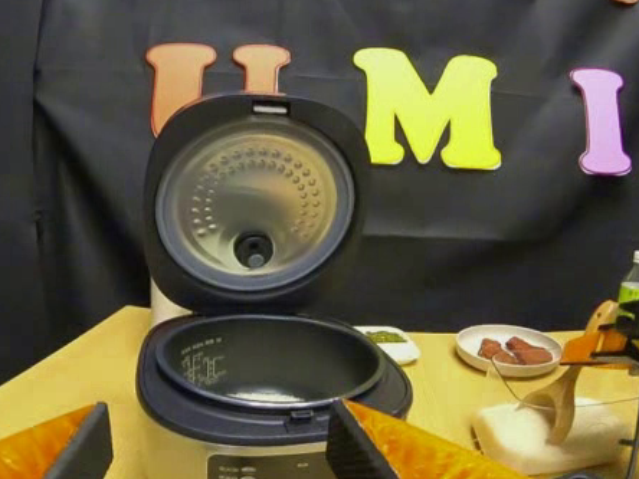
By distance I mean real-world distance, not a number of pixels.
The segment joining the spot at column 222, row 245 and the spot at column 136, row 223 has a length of 22.0 in.
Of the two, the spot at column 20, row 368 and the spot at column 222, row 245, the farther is the spot at column 20, row 368.
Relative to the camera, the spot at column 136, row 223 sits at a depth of 36.2 in.
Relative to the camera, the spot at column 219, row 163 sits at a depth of 16.0 in.
